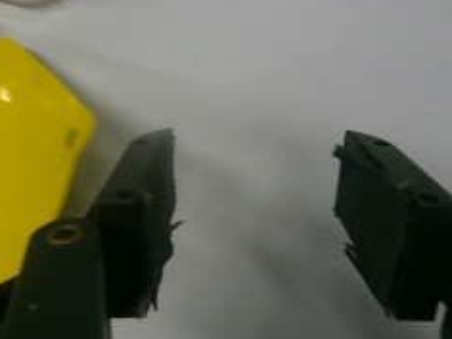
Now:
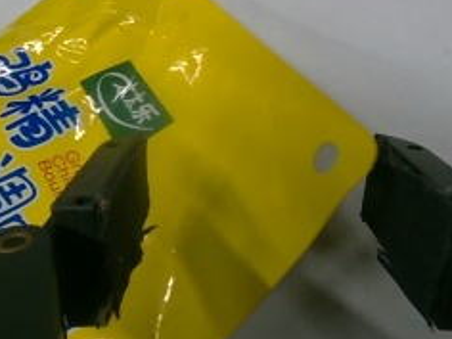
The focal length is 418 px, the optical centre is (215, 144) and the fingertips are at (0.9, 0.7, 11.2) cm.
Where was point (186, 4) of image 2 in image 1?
[2, 52]
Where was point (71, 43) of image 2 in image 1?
out of view
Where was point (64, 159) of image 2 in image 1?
out of view
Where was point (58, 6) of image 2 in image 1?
out of view
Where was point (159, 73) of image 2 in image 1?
out of view
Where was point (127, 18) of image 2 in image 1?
out of view
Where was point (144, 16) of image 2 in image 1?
out of view
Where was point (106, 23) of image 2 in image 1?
out of view
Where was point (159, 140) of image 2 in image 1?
out of view
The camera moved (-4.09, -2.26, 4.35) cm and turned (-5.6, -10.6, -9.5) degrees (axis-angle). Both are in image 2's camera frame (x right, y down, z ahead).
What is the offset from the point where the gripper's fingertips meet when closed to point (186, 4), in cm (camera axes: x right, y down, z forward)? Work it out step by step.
Match in image 1: (2, 52)
Lens distortion: small
Without the rotation = (2, 52) rotated by (5.6, 10.6, 9.5) degrees = (107, -11)
Disparity in x = 107 − 186 = -79 px
Pixels from centre = 107 − 215 = -108 px
Depth = (focal length × move right − pixels from centre × move ahead) ÷ disparity = (418 × (-4.09) − (-108) × 4.35) ÷ (-79) = (-1709.62 − (-469.8)) ÷ (-79) = -1239.82 ÷ (-79) = 15.7 cm
Right of the camera = (x − centre x) × depth ÷ focal length = (186 − 215) × 15.7 ÷ 418 = -1.1 cm
Down from the camera = (y − centre y) × depth ÷ focal length = (4 − 144) × 15.7 ÷ 418 = -5.3 cm
From the fingertips = (right, down, depth) − fingertips = (-1.1, -5.3, 15.7) − (0.9, 0.7, 11.2) = (-2.0, -6.0, 4.5) cm
Between the fingers? no
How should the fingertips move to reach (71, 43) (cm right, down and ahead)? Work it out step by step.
Match in image 1: out of view, so can't triangulate
Depth by eye ≈ 15.3 cm
Right of the camera = (x − centre x) × depth ÷ focal length = (71 − 215) × 15.3 ÷ 418 = -5.3 cm
Down from the camera = (y − centre y) × depth ÷ focal length = (43 − 144) × 15.3 ÷ 418 = -3.7 cm
From the fingertips = (right, down, depth) − fingertips = (-5.3, -3.7, 15.3) − (0.9, 0.7, 11.2) = (-6.2, -4.4, 4.1) cm
Between the fingers? no
